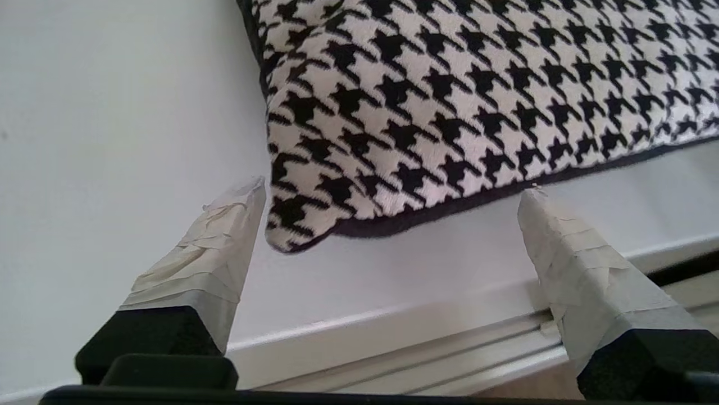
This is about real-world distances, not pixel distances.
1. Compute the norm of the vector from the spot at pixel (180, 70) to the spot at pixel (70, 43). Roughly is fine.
7 cm
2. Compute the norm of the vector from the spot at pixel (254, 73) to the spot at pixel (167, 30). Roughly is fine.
7 cm
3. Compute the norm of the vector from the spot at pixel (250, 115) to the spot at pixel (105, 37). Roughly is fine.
11 cm
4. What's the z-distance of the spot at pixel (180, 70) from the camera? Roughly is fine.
24 cm
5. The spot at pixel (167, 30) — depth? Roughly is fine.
25 cm
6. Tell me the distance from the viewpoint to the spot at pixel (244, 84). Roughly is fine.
25 cm
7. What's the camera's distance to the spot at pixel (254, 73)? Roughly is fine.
26 cm
